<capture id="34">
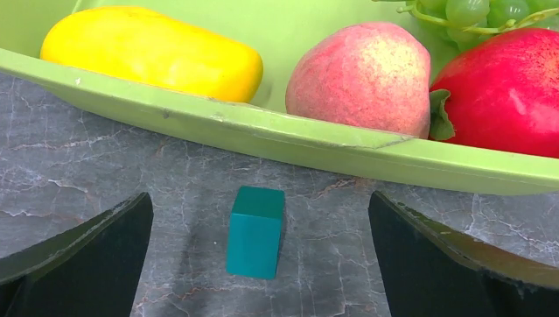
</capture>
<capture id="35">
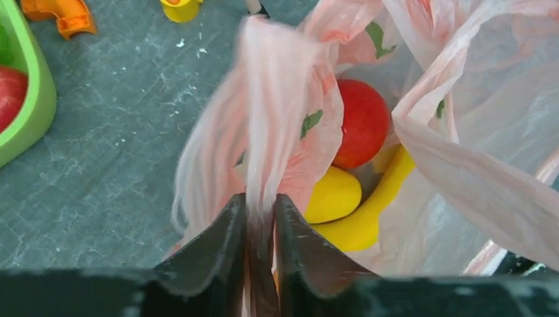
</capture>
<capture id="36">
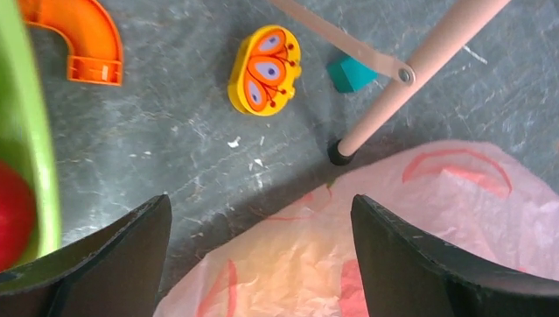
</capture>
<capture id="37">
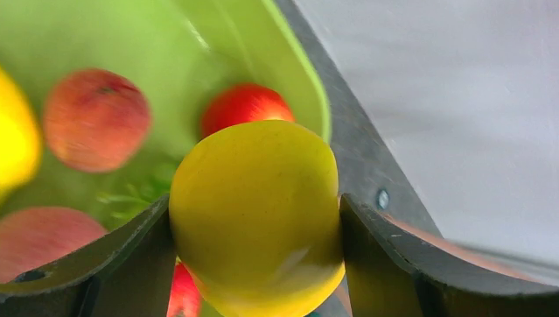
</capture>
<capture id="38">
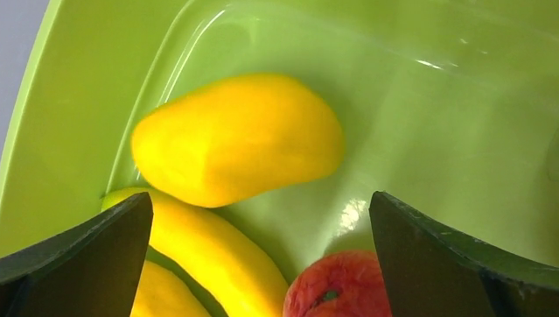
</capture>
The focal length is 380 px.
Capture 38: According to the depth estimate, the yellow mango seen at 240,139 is 6.7 inches from the camera.
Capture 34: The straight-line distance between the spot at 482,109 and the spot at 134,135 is 7.4 inches.
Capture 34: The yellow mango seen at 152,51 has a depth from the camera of 7.3 inches.
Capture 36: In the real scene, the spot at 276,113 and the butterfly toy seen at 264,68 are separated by 1.9 inches, point to point.
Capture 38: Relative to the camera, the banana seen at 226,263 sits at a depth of 7.7 inches.
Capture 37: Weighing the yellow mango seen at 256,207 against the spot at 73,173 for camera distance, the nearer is the yellow mango seen at 256,207.
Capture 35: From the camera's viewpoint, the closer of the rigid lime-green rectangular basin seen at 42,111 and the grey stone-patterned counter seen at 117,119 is the rigid lime-green rectangular basin.
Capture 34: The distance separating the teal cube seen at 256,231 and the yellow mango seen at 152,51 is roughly 4.1 inches.
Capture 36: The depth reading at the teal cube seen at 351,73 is 11.5 inches.
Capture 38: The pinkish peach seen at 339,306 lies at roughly 6.1 inches from the camera.
